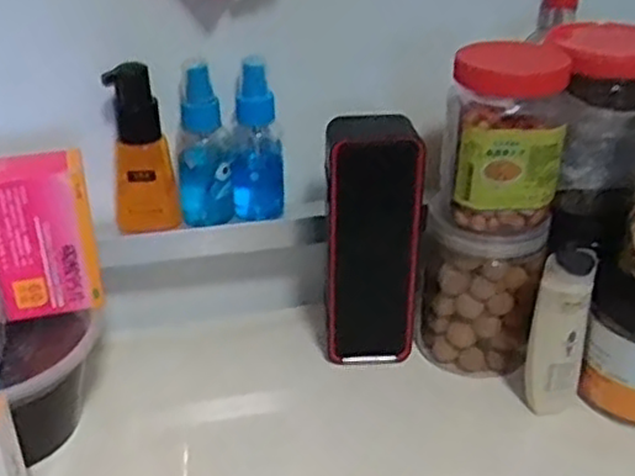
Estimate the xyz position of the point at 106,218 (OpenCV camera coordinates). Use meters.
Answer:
(-0.158, -0.014, 0.575)

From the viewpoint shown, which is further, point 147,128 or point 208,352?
point 208,352

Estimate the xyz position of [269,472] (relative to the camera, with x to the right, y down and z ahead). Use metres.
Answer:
(-0.031, 0.151, 0.493)

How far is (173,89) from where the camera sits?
1.728 feet

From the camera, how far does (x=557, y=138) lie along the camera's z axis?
0.48 meters

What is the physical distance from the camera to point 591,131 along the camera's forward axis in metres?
0.51

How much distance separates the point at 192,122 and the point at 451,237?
194 mm

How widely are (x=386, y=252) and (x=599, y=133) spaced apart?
0.16 m

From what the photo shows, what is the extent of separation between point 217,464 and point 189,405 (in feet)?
0.23

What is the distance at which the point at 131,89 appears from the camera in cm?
51.2

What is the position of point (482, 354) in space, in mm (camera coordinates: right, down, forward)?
(118, 83, 556)

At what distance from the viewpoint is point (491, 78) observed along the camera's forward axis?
480 mm

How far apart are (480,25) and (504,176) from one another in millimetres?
206

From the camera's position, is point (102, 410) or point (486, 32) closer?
point (102, 410)

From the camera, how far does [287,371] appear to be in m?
0.57

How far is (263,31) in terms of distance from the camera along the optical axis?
1.793ft

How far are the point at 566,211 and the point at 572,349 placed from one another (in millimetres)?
92

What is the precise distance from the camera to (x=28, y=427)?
455 mm

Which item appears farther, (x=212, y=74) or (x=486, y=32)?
(x=486, y=32)

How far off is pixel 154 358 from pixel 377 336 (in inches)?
6.61

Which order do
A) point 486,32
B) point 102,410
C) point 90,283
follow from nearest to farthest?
point 90,283 < point 102,410 < point 486,32

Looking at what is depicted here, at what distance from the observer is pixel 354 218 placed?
533 mm

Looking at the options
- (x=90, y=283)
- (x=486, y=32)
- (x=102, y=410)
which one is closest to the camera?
(x=90, y=283)
